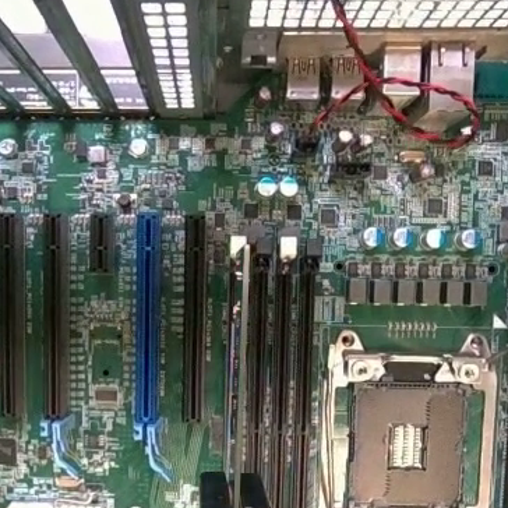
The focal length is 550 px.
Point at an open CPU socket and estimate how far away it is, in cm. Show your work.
Pixel: (405, 441)
Endpoints: (347, 436), (494, 435)
Span in the image = √((494 - 347)² + (436 - 435)²) = 147 px
True span ≈ 6.5 cm
Depth = focal length × true span / span in the image = 550 × 6.5 / 147 = 24.3 cm
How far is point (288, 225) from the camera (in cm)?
24.0
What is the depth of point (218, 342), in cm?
24.4
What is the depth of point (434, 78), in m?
0.205
